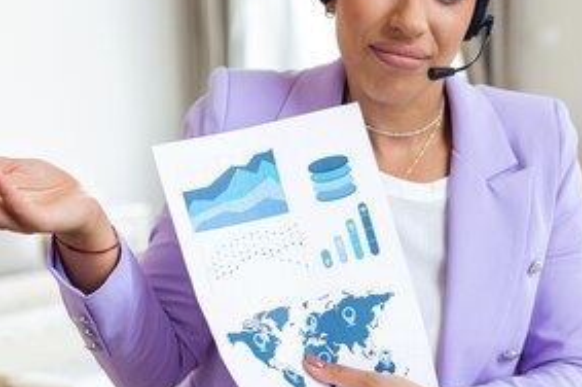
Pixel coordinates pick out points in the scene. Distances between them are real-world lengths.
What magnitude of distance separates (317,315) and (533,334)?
0.31 metres

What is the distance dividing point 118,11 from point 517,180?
181 inches

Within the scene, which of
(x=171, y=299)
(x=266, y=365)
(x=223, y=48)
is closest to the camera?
(x=266, y=365)

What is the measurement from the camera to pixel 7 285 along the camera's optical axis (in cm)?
408

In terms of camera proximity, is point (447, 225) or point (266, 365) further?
point (447, 225)

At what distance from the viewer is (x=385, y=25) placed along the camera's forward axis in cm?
106

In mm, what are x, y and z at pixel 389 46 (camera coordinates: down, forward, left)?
(-142, 1070, -95)

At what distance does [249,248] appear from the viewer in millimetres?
975

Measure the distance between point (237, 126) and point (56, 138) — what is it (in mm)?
4215

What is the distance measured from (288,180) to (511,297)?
294 mm

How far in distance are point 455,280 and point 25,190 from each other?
435 mm

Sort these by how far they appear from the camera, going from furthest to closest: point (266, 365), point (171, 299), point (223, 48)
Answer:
point (223, 48) → point (171, 299) → point (266, 365)

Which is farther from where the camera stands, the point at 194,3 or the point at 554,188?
the point at 194,3

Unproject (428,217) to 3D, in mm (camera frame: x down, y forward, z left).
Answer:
(25, 1175, -146)

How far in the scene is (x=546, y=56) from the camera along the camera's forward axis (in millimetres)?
4728

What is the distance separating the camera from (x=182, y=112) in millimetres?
5978

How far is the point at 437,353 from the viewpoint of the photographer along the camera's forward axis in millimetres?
1116

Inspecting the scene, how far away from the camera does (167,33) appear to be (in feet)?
19.1

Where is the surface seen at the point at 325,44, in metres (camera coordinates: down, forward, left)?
(-0.75, 5.59, -0.18)

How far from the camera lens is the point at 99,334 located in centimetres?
106

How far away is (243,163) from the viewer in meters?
0.99

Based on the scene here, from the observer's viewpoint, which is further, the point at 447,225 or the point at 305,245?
the point at 447,225

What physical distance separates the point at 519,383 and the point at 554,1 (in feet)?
12.5
